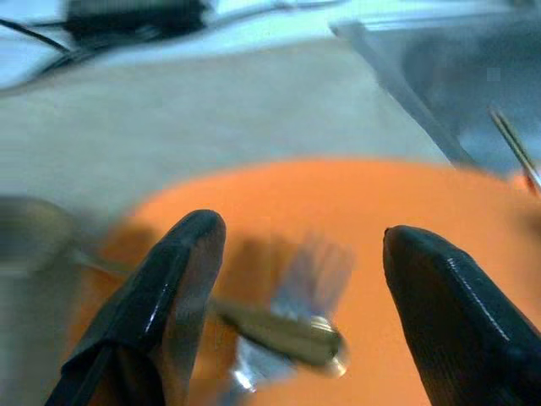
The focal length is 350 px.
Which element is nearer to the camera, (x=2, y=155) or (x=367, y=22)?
(x=2, y=155)

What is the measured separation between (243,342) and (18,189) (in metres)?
0.163

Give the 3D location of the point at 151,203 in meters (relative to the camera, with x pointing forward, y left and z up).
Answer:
(0.175, 0.062, 0.001)

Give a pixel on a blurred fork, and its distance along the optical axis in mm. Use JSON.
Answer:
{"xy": [297, 292], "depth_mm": 154}

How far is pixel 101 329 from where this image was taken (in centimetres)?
5.9

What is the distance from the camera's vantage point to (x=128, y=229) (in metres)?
0.163

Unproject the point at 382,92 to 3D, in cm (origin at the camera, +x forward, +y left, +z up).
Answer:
(27.6, -8.8, 9.1)

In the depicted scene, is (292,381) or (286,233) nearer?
(292,381)

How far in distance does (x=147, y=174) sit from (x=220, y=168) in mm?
44

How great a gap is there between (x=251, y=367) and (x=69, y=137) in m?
0.197

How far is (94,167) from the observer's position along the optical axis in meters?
0.213

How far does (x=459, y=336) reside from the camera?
0.065 metres

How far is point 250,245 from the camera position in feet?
0.564

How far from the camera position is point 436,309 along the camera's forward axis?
73 mm

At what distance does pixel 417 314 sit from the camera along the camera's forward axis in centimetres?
8.1

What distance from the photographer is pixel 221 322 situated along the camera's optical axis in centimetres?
14.1

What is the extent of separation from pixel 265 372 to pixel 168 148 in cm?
15.5

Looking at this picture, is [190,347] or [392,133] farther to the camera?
[392,133]
